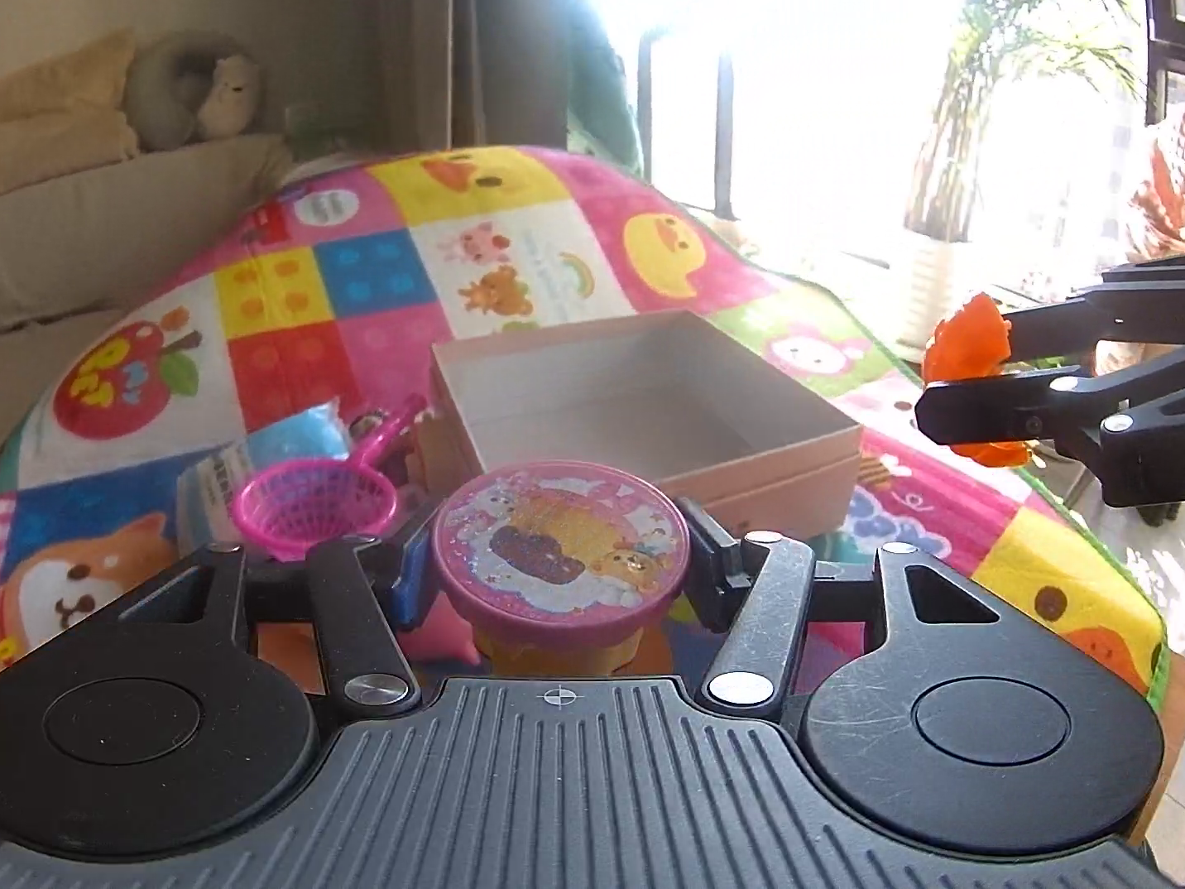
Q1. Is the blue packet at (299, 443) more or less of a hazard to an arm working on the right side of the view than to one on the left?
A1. Less.

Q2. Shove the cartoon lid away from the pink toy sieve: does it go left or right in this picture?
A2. Right.

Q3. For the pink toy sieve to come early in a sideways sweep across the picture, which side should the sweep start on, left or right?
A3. Left.

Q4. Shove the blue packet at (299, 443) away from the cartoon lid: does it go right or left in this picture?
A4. Left.

